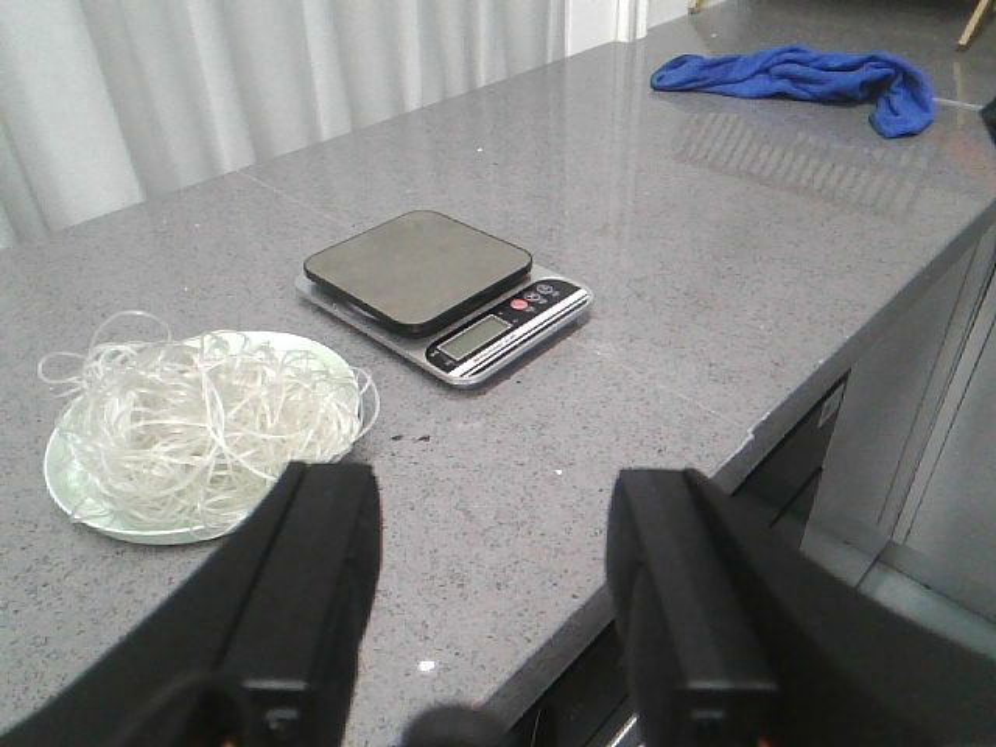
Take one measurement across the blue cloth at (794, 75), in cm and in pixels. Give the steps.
Actual size ≈ 30.7 cm
Opposite edges: (689, 54), (934, 105)
Apparent size = √((934 - 689)² + (105 - 54)²) = 250 px
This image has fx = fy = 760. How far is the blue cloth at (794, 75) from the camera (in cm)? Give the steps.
Distance from the camera = focal length × actual size / apparent size = 760 × 30.7 / 250 = 93.3 cm
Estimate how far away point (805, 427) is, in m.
0.605
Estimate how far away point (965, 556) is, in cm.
128.5
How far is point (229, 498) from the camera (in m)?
0.403
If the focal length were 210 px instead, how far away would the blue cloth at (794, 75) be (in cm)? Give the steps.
Distance from the camera = focal length × actual size / apparent size = 210 × 30.7 / 250 = 25.8 cm
